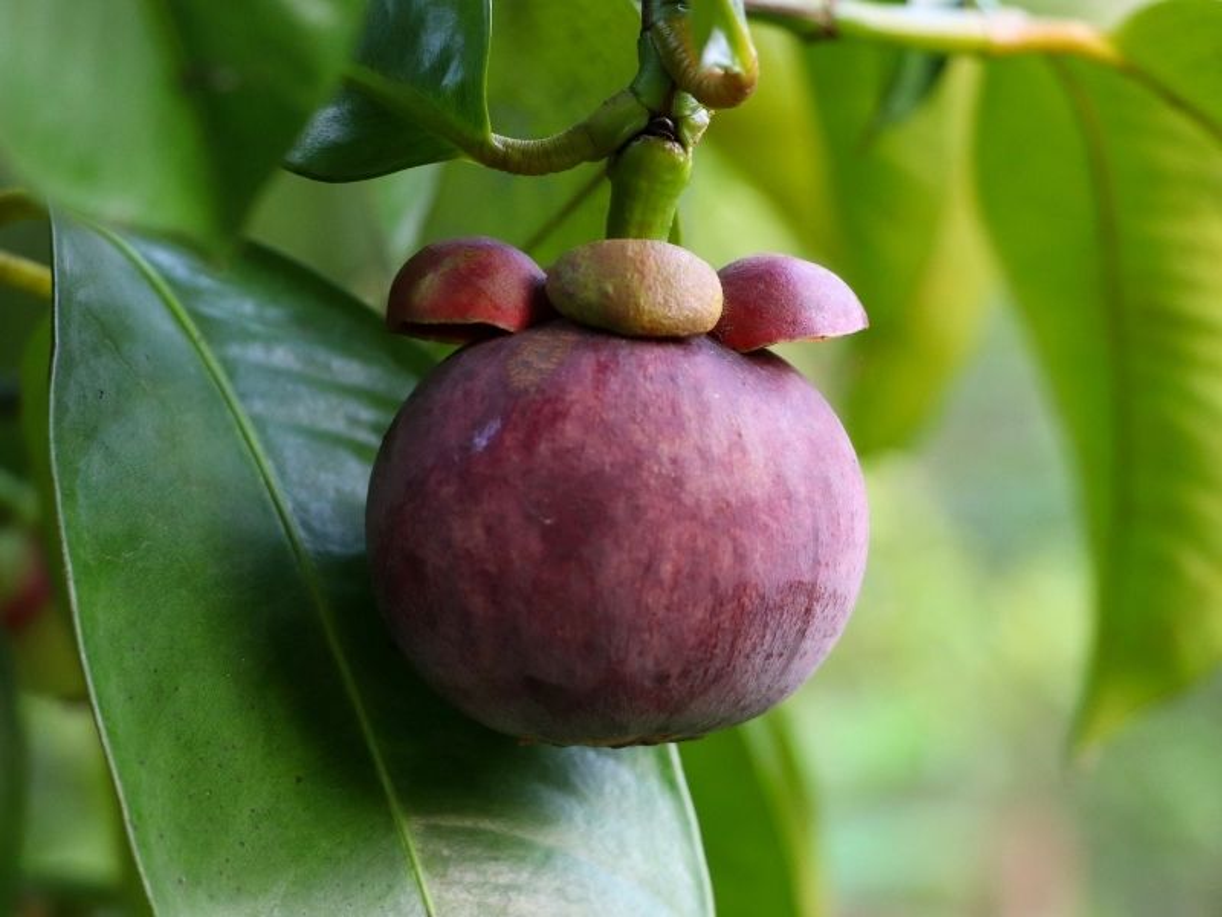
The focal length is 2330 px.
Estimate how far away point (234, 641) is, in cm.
29.8
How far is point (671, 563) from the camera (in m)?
0.27
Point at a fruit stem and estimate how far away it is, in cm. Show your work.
Pixel: (648, 184)
Opposite edges: (628, 237), (669, 121)
Span in the image = sqrt((669 - 628)^2 + (237 - 121)^2) = 123 px
Physical span ≈ 1.6 cm
Distance from the camera = focal length * physical span / span in the image = 2330 * 1.6 / 123 = 30.3 cm
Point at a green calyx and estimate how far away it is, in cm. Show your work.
Pixel: (636, 289)
Opposite edges: (547, 277), (721, 298)
Span in the image = sqrt((721 - 547)^2 + (298 - 277)^2) = 175 px
Physical span ≈ 2.2 cm
Distance from the camera = focal length * physical span / span in the image = 2330 * 2.2 / 175 = 29.3 cm
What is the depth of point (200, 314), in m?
0.33
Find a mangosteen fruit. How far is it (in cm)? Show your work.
Pixel: (614, 529)
Opposite edges: (367, 524), (862, 529)
Span in the image = sqrt((862 - 367)^2 + (529 - 524)^2) = 495 px
Physical span ≈ 5.9 cm
Distance from the camera = focal length * physical span / span in the image = 2330 * 5.9 / 495 = 27.8 cm
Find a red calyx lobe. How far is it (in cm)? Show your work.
Pixel: (466, 292)
Opposite edges: (388, 300), (543, 285)
Span in the image = sqrt((543 - 388)^2 + (300 - 285)^2) = 156 px
Physical span ≈ 1.9 cm
Distance from the camera = focal length * physical span / span in the image = 2330 * 1.9 / 156 = 28.4 cm
